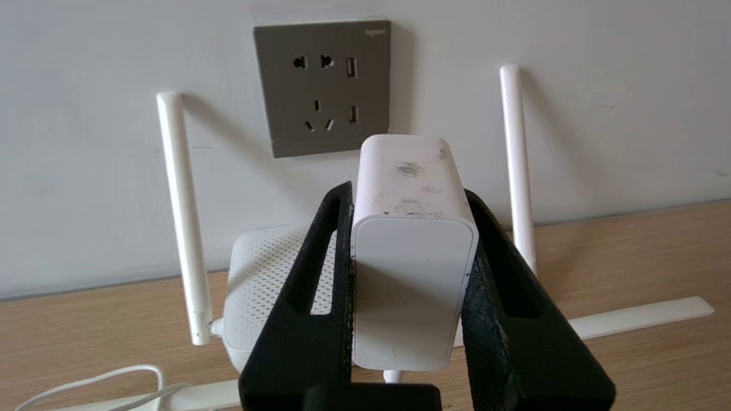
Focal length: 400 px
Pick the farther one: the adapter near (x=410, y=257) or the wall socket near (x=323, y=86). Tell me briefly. It's the wall socket.
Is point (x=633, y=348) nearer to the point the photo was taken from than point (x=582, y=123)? Yes
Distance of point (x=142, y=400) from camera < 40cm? Yes
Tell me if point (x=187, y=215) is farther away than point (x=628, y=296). No
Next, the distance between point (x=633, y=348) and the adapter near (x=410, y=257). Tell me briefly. It comes to 27cm.
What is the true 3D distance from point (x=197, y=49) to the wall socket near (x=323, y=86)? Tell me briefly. Best guess: 8cm.
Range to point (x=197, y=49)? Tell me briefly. Roughly 25cm from the viewpoint.
